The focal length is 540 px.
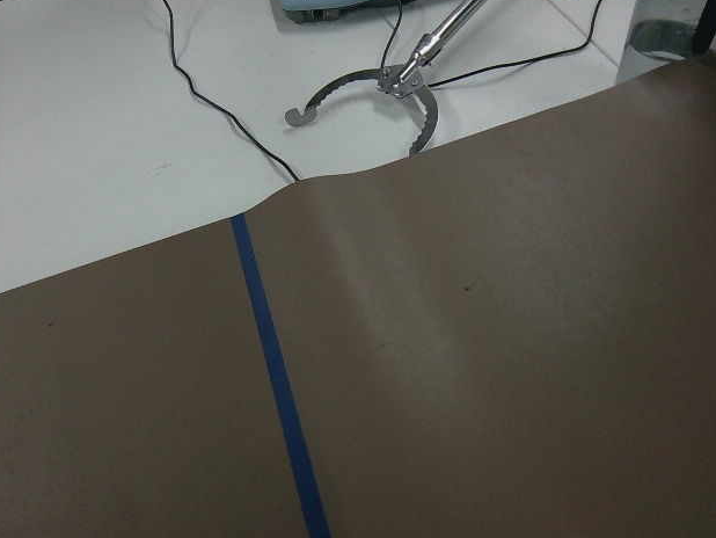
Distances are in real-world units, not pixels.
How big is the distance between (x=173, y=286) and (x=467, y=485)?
0.21 meters

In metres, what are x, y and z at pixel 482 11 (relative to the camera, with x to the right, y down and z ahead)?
(0.150, -0.310, 0.650)

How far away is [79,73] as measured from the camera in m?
0.68

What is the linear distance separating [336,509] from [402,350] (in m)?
0.09

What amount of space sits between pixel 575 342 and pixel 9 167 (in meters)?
0.61

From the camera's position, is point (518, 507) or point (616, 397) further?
point (616, 397)

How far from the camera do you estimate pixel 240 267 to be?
0.35 m

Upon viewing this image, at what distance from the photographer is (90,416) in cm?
30.6

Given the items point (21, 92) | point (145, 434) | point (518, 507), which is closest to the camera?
point (518, 507)

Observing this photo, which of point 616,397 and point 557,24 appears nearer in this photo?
point 616,397

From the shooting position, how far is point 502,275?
0.32 meters

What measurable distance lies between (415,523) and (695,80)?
1.184 feet

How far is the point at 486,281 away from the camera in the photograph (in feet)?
1.05

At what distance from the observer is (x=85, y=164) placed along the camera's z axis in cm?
58.7

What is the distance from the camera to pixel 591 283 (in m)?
0.31

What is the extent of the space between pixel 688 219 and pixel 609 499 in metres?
0.18

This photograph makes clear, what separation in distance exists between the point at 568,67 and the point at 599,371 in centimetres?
41.2

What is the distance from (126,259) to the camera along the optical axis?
14.45 inches

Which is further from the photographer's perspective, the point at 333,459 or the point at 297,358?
the point at 297,358

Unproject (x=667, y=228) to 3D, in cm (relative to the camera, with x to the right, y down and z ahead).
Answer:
(18.7, -2.4, 32.4)

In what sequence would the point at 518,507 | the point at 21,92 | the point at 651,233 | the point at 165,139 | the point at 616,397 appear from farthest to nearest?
the point at 21,92
the point at 165,139
the point at 651,233
the point at 616,397
the point at 518,507

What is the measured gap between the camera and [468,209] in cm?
35.3

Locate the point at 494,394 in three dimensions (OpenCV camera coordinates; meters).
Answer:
(0.071, 0.066, 0.282)
